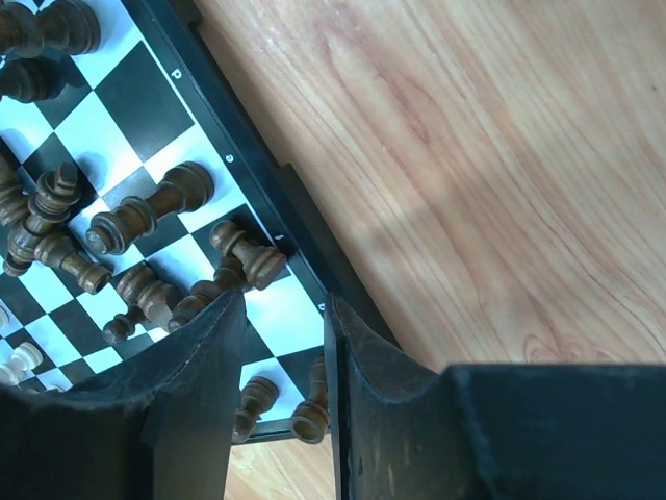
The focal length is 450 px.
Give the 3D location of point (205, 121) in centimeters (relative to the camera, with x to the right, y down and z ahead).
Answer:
(-4.3, -4.3, 14.7)

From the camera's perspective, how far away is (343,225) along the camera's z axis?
168mm

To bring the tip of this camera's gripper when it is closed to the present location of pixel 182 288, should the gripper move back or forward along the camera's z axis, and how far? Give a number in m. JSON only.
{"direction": "forward", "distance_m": 0.041}

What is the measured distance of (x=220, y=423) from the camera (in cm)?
10.5

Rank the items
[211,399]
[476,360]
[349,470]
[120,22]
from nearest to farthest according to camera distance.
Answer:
[349,470] < [211,399] < [120,22] < [476,360]

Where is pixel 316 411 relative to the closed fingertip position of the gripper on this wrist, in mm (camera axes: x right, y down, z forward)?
(11, 40, 9)

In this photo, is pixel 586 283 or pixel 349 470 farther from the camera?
pixel 586 283

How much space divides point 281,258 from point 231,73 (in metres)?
0.067

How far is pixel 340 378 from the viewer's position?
90 mm

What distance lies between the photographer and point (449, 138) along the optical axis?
0.463ft

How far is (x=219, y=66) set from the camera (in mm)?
154

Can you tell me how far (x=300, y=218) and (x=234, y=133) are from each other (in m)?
0.036

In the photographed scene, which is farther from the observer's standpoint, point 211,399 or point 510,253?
point 510,253

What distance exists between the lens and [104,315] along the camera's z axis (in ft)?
0.717

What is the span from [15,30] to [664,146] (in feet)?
0.596

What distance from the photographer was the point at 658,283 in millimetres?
141

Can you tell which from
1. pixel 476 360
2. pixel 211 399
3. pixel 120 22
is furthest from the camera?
pixel 476 360

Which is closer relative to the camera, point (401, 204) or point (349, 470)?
point (349, 470)

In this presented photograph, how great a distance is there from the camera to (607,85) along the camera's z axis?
122 millimetres

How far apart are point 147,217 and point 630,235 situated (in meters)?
0.145

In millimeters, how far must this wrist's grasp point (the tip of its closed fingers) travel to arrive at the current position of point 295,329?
34

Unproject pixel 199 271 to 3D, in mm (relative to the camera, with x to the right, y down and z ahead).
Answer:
(-55, 9, 181)

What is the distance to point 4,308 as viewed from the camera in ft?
0.821

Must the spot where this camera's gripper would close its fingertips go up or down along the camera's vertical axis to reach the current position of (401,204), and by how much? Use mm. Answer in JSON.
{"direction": "up", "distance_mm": 33}

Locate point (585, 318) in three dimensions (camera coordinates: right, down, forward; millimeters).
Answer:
(84, 23, 154)

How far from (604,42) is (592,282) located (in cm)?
7.1

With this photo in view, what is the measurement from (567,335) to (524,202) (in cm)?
5.2
